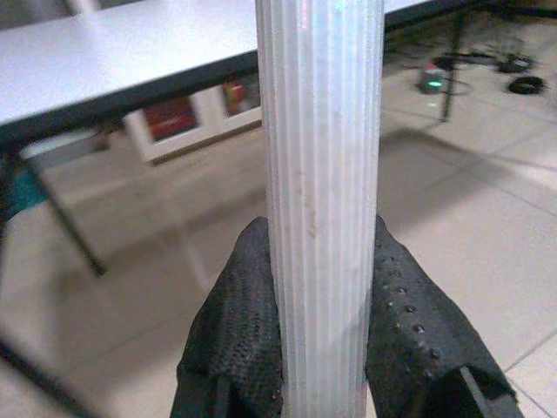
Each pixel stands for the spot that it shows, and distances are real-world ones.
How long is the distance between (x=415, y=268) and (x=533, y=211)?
1.210 m

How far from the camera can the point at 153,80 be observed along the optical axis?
35.8 centimetres

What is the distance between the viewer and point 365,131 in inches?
2.40

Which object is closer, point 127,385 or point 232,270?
point 232,270

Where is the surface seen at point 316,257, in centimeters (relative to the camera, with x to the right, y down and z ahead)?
(0.6, 0.8, 6.2)

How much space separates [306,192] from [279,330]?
0.028m

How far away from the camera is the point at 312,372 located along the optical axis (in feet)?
0.231

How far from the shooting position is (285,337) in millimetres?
70

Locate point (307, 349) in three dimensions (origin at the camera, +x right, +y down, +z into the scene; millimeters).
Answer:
(5, 27, 69)

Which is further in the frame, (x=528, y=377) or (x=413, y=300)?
(x=528, y=377)

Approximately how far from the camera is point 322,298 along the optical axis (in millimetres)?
64

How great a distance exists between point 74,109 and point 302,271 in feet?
1.184

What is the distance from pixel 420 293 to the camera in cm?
6.4

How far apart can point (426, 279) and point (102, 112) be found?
1.210 feet

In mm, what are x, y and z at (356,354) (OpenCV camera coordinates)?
(14, 28, 68)

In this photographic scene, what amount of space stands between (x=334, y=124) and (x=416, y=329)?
0.036 m

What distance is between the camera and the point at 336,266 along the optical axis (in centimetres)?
6.2

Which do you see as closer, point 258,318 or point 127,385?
point 258,318

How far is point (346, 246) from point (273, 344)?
2.0 cm

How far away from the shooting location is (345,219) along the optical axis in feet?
0.201

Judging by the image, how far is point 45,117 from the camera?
335 mm
